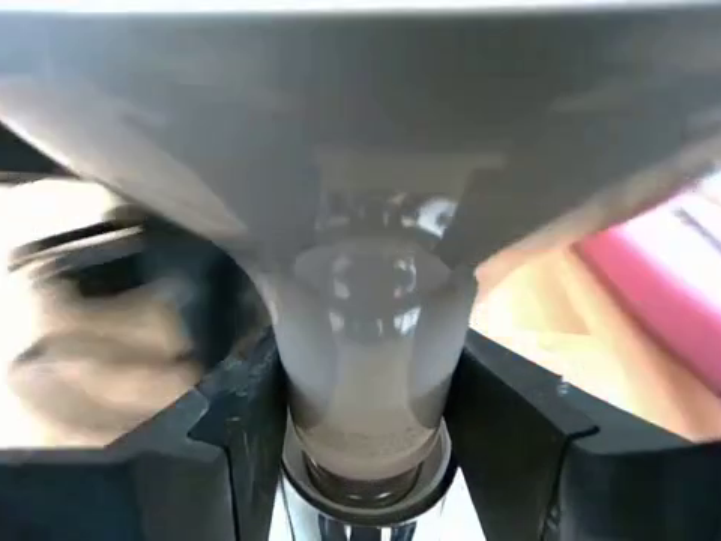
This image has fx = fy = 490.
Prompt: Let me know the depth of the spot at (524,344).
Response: 0.227m from the camera.

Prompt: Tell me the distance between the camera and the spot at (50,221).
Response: It's about 0.254m away.

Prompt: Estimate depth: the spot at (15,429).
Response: Somewhere near 0.167m.

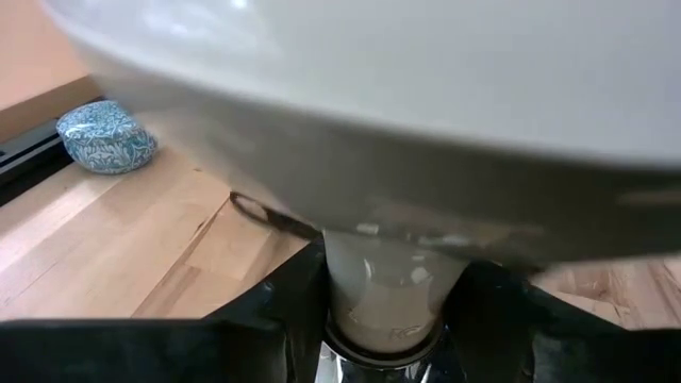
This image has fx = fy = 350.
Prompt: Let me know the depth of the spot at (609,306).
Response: 0.189m from the camera.

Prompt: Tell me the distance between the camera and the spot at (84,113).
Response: It's about 0.237m away.

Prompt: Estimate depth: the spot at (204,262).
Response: Somewhere near 0.196m.

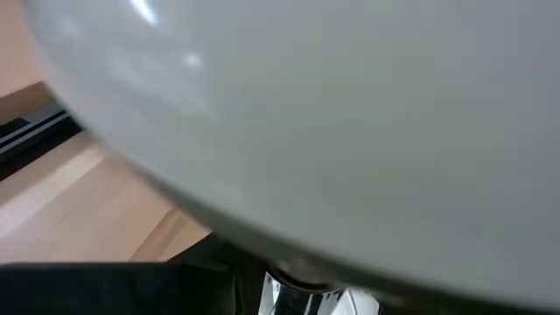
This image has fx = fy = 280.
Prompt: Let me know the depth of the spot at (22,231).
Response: 0.172m from the camera.

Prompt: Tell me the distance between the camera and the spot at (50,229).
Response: It's about 0.175m away.

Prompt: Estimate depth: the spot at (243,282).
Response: Somewhere near 0.064m.

